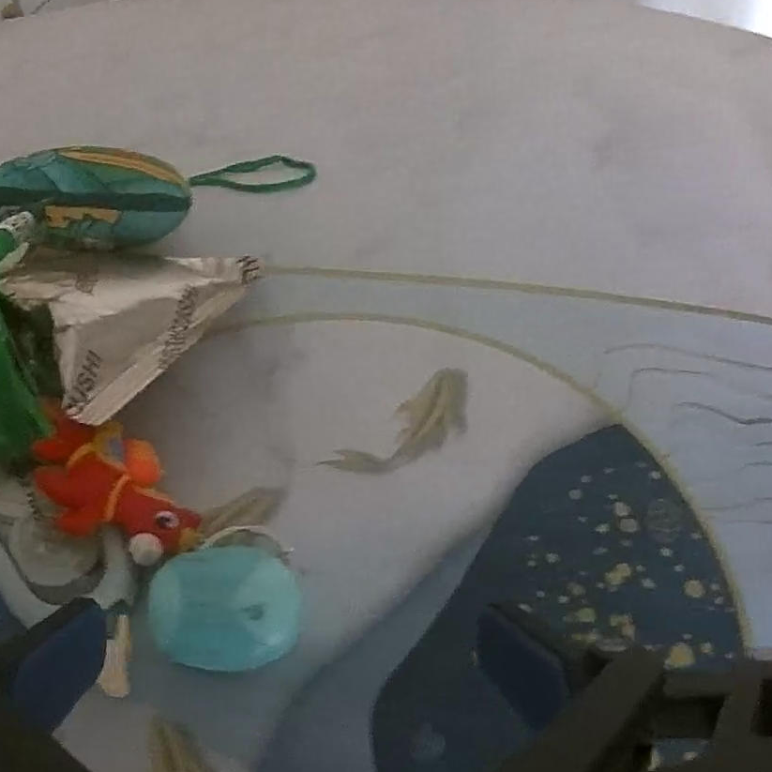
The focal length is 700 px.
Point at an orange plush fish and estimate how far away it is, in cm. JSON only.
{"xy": [110, 488], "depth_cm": 17.9}
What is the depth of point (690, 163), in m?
0.261
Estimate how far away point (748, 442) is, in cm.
18.8
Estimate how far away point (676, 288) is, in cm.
22.4
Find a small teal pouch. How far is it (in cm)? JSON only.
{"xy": [229, 610], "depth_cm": 16.2}
